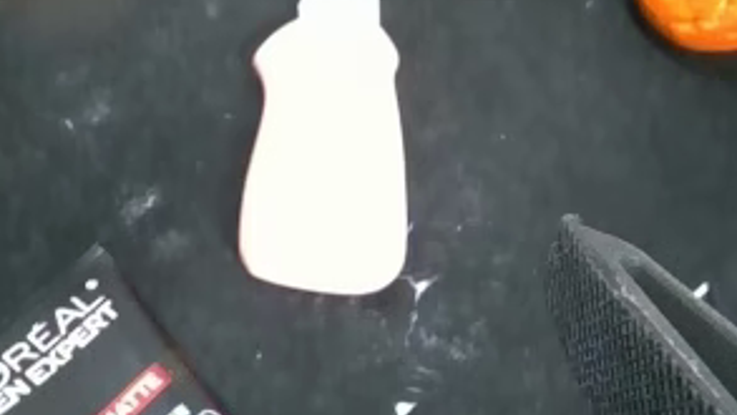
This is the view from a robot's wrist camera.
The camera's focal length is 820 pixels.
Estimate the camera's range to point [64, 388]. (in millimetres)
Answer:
210 mm
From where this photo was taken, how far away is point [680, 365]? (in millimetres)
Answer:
97 mm
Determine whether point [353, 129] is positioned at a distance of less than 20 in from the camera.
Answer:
yes
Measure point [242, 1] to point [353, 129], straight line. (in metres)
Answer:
0.072 m
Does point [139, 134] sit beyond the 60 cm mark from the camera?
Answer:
no
